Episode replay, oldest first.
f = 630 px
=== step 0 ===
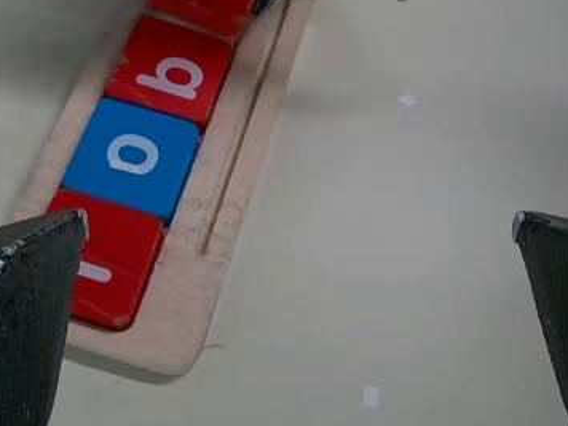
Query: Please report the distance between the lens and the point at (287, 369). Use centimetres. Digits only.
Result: 16.3
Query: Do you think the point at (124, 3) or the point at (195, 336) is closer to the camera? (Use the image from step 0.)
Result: point at (195, 336)
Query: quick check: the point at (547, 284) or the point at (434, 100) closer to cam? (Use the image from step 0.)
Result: point at (547, 284)
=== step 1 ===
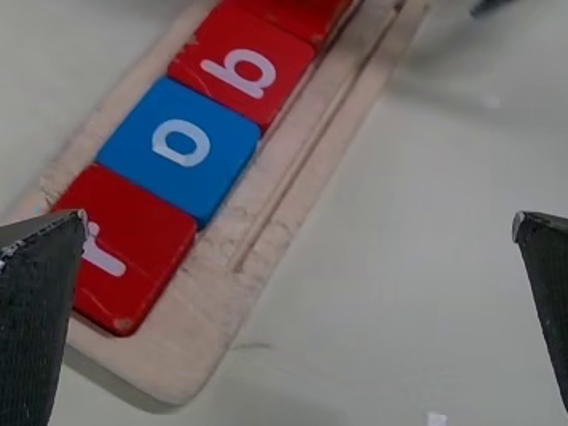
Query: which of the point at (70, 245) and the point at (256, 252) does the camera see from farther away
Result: point at (256, 252)
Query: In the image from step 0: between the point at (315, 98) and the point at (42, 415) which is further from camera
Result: point at (315, 98)
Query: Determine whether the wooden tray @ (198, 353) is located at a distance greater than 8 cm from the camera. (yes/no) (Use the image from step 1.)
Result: Yes.
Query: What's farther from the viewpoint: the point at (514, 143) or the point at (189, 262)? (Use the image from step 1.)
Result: point at (514, 143)
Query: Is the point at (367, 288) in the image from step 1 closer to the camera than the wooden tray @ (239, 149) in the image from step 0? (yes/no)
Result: Yes.
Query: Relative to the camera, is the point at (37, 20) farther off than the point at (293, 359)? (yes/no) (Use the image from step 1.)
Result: Yes.
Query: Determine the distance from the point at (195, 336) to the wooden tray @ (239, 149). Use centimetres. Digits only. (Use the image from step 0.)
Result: 5.6
